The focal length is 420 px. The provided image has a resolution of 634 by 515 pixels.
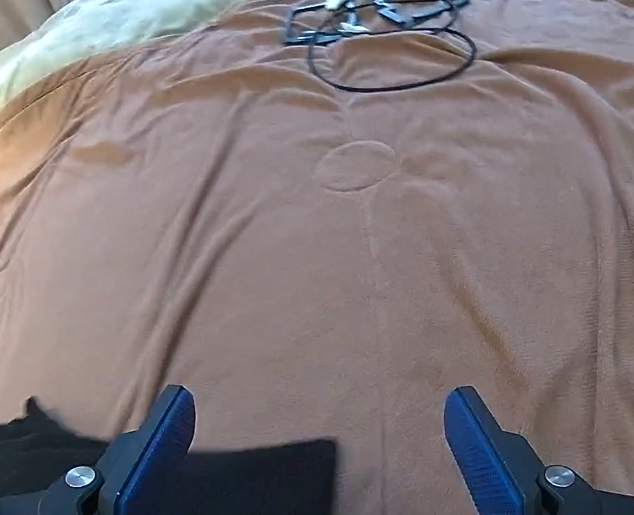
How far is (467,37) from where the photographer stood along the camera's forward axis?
0.367m

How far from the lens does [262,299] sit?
24.9 centimetres

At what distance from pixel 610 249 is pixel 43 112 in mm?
730

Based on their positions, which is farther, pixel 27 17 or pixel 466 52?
pixel 27 17

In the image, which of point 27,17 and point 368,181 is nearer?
point 368,181

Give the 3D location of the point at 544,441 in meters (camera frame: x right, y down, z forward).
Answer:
(0.095, 0.076, 0.146)

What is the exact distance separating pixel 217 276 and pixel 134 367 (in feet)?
0.266

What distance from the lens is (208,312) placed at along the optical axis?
255mm

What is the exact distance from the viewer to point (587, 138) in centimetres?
24.5

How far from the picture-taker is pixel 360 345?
20.8cm

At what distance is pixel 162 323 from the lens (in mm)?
263

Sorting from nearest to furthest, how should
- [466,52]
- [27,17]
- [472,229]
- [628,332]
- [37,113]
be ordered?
[628,332] → [472,229] → [466,52] → [37,113] → [27,17]

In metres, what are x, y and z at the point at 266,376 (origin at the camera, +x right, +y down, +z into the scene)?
(-0.026, 0.062, 0.213)

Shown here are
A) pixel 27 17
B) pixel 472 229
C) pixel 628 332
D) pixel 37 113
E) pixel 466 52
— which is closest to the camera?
pixel 628 332

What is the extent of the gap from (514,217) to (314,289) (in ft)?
0.408

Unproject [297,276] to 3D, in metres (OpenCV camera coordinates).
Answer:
(-0.012, 0.011, 0.251)

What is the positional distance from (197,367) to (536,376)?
17.8 centimetres

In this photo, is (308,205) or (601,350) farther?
(308,205)

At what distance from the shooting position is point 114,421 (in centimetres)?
22.1

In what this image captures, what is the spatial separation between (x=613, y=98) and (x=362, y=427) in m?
0.306

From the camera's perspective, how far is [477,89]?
31.0cm

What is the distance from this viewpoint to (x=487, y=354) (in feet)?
0.600

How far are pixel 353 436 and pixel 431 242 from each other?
4.59 inches
